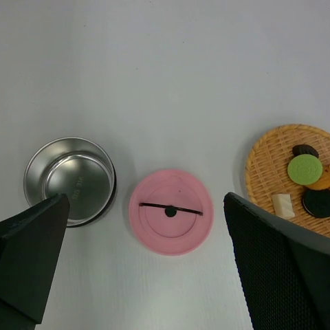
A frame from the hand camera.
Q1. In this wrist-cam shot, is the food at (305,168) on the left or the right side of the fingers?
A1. The food at (305,168) lies to the gripper's right.

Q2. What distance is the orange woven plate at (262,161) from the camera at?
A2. The camera sees the orange woven plate at (262,161) at a depth of 16 inches.

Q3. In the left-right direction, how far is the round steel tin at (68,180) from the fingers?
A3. The arm's lateral step to align the jaws with the round steel tin at (68,180) is 4 inches to the left.

